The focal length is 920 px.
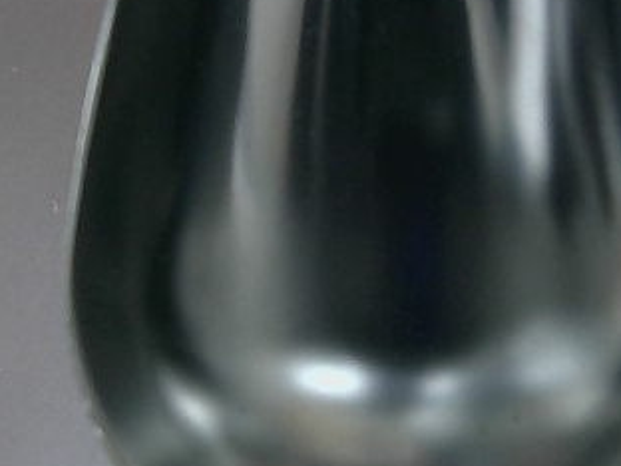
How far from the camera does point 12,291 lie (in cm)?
40.6

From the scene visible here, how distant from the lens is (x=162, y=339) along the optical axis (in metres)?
0.152

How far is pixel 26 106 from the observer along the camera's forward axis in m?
0.358

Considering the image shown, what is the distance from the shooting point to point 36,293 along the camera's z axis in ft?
1.332

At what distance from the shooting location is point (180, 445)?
143 mm

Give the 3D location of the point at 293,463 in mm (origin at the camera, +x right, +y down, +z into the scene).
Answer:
(-3, 34, 137)

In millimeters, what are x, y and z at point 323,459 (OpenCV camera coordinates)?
(2, 34, 137)

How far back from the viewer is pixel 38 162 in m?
0.371

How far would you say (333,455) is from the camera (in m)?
0.137

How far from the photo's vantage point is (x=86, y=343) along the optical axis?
159 millimetres

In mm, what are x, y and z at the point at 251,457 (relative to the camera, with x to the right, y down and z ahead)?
(-9, 34, 139)

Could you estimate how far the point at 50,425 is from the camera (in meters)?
0.448
